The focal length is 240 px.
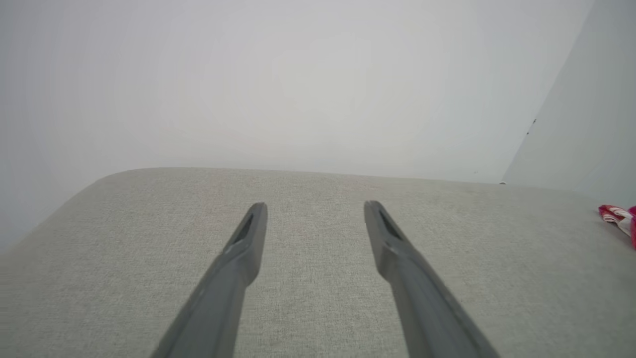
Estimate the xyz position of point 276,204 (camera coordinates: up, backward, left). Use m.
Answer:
(-0.046, -0.325, 0.049)

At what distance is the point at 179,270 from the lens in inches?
9.10

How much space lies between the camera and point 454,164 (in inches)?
26.82

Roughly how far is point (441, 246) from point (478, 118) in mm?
488

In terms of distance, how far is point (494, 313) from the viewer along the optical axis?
217 mm

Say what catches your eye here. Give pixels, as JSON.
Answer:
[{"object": "garment", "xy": [617, 217]}]

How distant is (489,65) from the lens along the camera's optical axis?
0.542 meters

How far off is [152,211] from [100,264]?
0.083 metres

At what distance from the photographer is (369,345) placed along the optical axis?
0.618 ft

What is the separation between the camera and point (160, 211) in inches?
11.95

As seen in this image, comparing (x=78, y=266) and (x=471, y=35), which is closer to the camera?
(x=78, y=266)

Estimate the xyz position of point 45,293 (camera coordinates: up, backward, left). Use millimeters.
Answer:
(-109, -199, 233)

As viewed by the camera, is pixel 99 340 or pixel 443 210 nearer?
pixel 99 340

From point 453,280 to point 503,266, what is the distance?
0.073 metres

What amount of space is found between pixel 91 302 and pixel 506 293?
385 mm

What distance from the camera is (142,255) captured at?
243 millimetres

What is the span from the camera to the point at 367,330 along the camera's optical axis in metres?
0.197

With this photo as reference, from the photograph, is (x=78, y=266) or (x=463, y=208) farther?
(x=463, y=208)
